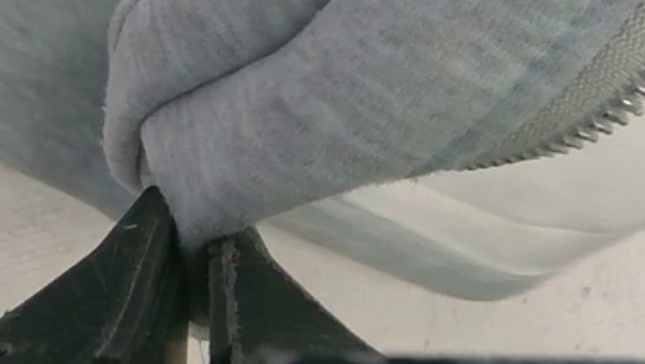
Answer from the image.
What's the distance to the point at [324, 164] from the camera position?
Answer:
11.5 cm
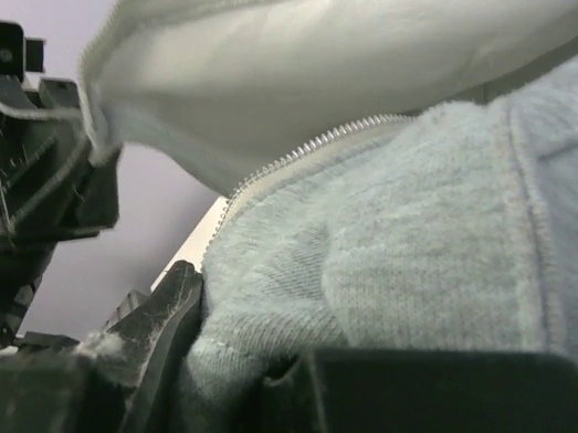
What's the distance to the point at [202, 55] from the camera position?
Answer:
17.2 cm
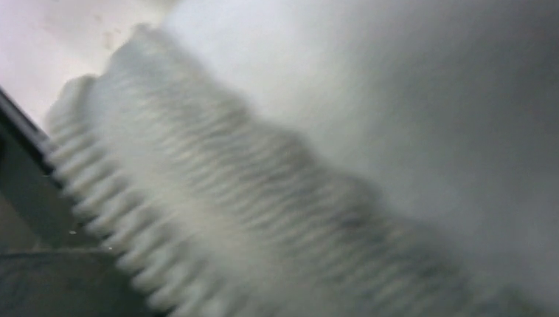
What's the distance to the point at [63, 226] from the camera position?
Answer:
27.0 cm
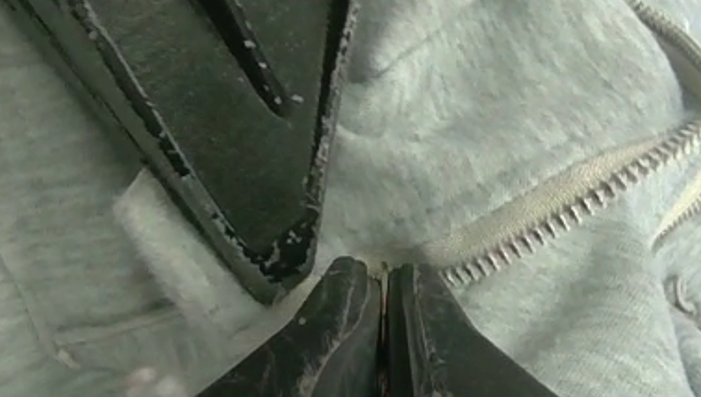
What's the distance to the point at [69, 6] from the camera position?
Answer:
11.8 cm
